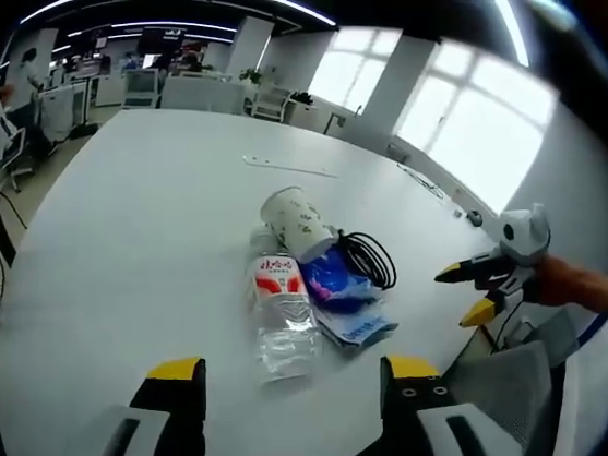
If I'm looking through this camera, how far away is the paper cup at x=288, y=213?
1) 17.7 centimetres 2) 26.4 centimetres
2) 26.4 centimetres
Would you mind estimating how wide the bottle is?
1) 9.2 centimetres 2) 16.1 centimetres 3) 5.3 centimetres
3) 5.3 centimetres
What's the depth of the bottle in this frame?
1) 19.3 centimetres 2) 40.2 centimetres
1) 19.3 centimetres
